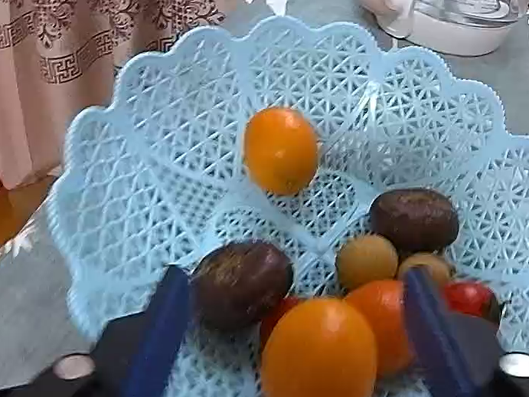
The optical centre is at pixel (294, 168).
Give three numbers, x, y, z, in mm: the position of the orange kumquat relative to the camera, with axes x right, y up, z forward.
[-5, 3, 212]
